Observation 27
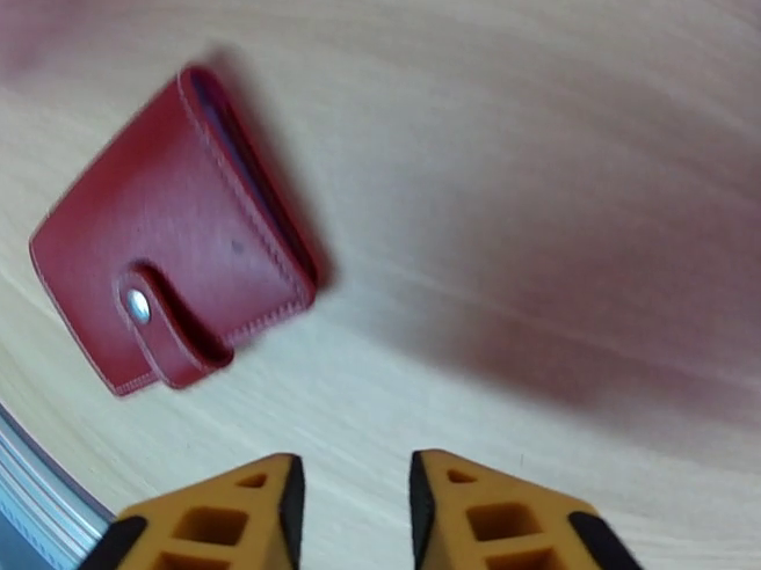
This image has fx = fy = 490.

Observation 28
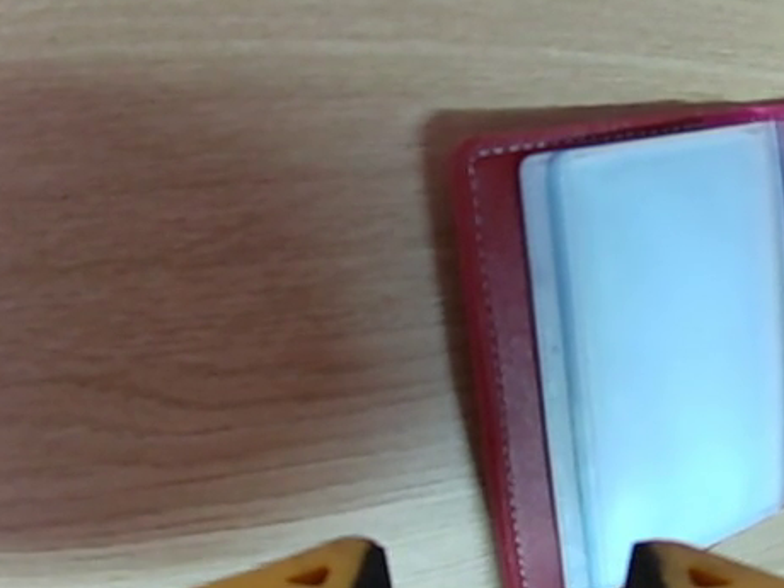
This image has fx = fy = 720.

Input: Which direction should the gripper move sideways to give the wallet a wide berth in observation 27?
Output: right
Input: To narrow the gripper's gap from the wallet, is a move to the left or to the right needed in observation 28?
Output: right
